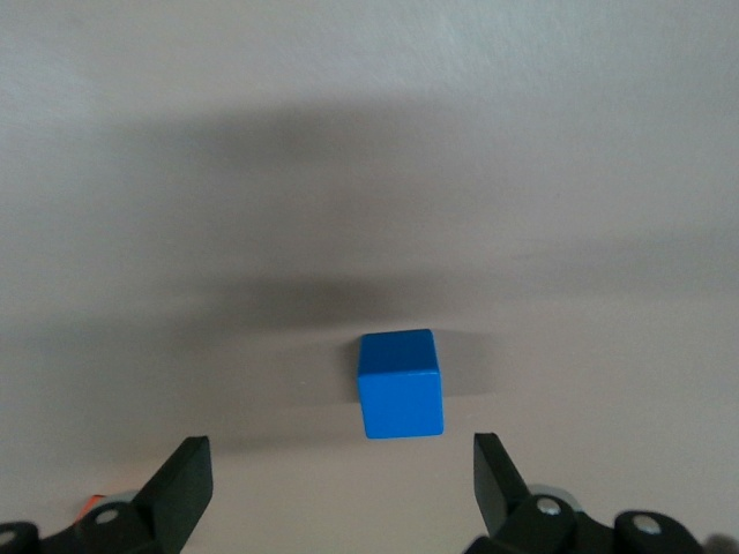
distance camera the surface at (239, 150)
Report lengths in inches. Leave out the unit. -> 10.3
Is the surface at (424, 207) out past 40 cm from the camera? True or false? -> False
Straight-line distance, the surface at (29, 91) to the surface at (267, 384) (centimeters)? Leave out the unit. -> 23.2
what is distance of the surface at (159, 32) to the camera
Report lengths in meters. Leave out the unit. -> 0.238
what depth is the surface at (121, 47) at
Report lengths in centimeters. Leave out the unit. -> 24.2
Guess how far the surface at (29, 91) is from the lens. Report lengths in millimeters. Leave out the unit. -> 253
